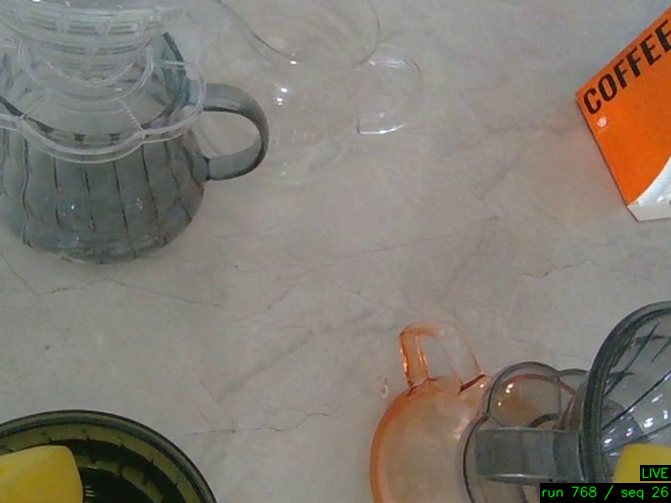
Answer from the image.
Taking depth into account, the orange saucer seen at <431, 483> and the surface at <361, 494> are 4.1 centimetres apart.
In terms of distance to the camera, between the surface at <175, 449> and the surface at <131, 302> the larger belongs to the surface at <131, 302>.
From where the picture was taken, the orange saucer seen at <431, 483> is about 28.9 centimetres away.
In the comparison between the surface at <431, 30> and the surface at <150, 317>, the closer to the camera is the surface at <150, 317>.
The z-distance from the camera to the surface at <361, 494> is 27.5 centimetres.
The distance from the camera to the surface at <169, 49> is 23.1 centimetres.
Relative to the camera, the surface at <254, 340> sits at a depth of 29.2 centimetres.
